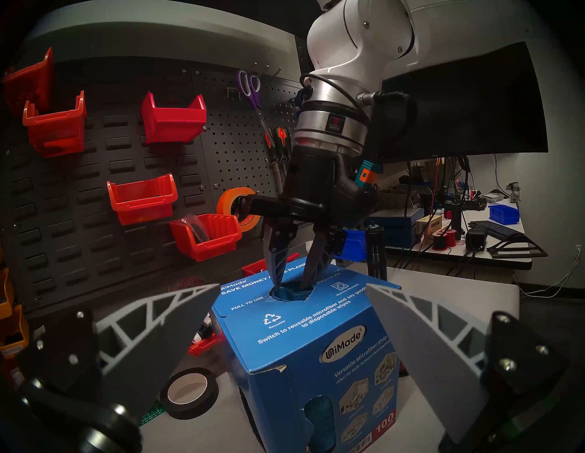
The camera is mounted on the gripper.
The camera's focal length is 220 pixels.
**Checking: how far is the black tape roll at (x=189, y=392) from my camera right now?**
0.37 m

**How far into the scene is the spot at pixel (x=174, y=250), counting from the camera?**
0.51 m

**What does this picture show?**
A robot arm's gripper reaches into the opening on top of a blue cardboard box on a workbench, seen from between the fingers of another gripper.

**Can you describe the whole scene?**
This is a workshop or lab with a light-coloured work table in front of a black pegboard hung with red bins and tools. A white and black robot arm reaches down to a blue box on the table, while the fingers of the gripper nearest the camera frame the box on both sides. In the background are a big dark screen and a table crowded with cables and equipment.

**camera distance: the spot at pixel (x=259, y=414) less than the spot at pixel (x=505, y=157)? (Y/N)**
Y

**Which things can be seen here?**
There is a robot arm, a blue box, red bins, a black pegboard, scissors with purple handles, rolls of tape, a large dark screen and a cluttered table.

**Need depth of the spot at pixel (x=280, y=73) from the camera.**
0.84 m

